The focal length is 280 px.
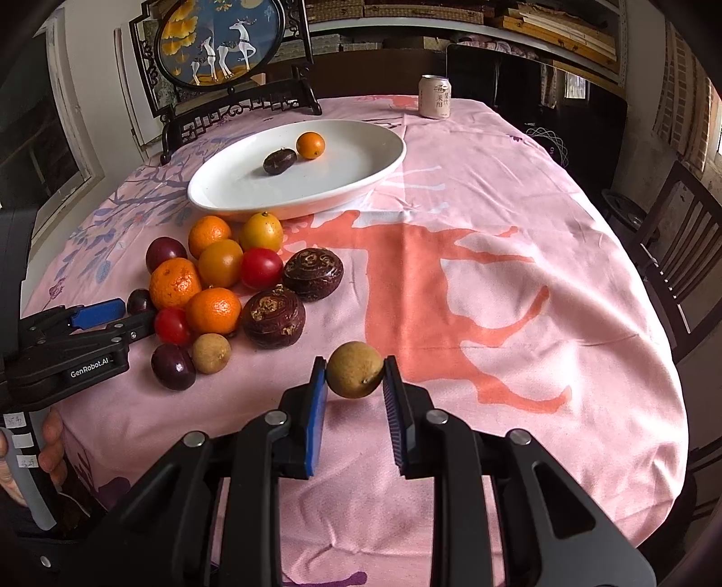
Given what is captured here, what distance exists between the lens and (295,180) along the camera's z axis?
0.951 ft

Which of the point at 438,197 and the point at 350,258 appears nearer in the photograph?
the point at 350,258

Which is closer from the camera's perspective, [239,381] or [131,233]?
[239,381]

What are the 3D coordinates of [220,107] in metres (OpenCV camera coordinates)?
(-0.323, -0.444, 0.489)

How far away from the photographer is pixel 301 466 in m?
0.06

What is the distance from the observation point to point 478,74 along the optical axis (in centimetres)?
261.5

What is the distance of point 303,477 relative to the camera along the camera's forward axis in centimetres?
6.2

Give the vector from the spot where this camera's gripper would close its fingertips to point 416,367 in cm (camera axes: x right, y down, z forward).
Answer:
(3.2, 0.4, 2.0)

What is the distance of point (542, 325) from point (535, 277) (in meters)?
0.04

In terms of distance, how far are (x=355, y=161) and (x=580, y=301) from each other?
28.0cm

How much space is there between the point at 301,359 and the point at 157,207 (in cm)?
34.7

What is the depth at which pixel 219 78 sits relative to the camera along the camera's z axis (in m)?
0.43

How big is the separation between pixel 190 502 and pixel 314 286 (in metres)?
0.14

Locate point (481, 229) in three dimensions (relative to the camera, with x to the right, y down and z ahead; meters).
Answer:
(0.109, -0.057, 0.222)

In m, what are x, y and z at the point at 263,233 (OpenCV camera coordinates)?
(-0.070, -0.046, 0.197)

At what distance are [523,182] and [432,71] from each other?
1039mm

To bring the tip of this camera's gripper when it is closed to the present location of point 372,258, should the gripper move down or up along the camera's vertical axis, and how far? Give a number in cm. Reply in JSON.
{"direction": "up", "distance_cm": 6.4}

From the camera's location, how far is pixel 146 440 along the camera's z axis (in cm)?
11.8

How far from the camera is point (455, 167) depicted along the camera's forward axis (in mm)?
297

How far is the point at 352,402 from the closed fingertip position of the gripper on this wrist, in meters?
0.02

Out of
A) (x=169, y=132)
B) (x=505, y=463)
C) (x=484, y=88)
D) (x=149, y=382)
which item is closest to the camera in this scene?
(x=505, y=463)

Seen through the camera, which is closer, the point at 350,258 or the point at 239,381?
the point at 239,381

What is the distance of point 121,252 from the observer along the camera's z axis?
0.26m

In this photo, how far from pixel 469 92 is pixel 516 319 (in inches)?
162.89

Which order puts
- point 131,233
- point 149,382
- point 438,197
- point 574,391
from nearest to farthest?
point 574,391 < point 149,382 < point 438,197 < point 131,233

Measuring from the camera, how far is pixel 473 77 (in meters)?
2.67

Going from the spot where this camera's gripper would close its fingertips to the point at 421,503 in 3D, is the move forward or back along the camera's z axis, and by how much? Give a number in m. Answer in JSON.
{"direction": "back", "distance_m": 0.033}
